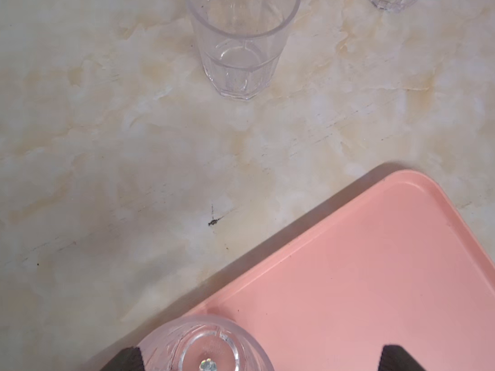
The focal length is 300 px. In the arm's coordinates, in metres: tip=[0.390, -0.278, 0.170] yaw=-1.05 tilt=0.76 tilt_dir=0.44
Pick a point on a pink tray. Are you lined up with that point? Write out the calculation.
Pink tray: at (387, 275)
Spot straight below the gripper: (242, 321)
Offset right in the image ≈ 0.123 m
Offset up in the image ≈ 0.032 m
Image right, in the arm's axes = (cos(yaw), sin(yaw)) = (cos(-1.05), sin(-1.05)) = (0.498, -0.867)
Image up, in the arm's axes = (-sin(yaw), cos(yaw)) = (0.867, 0.498)
Move = offset right · image right + offset up · image up = 0.123 · (0.498, -0.867) + 0.032 · (0.867, 0.498) = (0.089, -0.091) m
New position = tip + move = (0.390, -0.278) + (0.089, -0.091) = (0.479, -0.369) m
Distance to move = √(0.089² + (-0.091)²) = 0.127 m
Lined up (within 0.02 m)? 0.127 ≥ 0.02, so no
